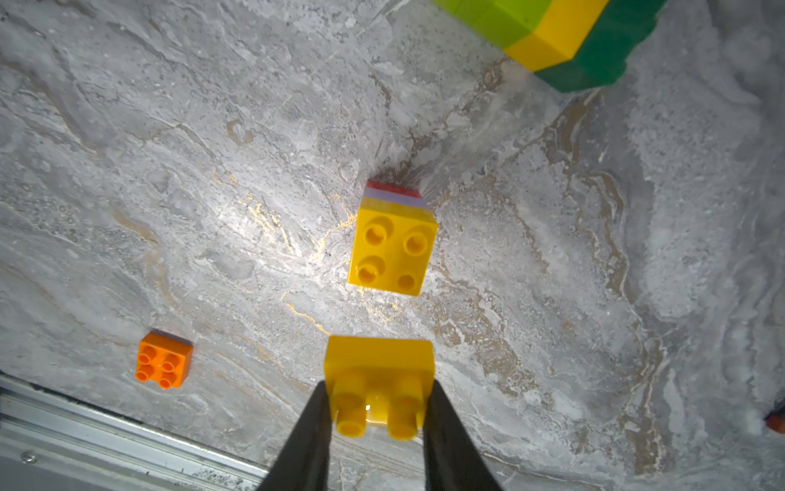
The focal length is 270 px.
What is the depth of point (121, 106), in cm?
14.4
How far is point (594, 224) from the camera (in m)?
0.168
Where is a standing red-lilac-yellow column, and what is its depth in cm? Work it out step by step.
Location: (393, 250)
Edges: (355, 231), (433, 247)
Apparent size = √((433 - 355)² + (247 - 231)²) = 80 px
Physical size ≈ 3.0 cm
Distance from the camera = focal length × physical size / apparent size = 270 × 3.0 / 80 = 10.1 cm
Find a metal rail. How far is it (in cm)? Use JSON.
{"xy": [107, 438], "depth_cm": 23.2}
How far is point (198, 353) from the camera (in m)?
0.202
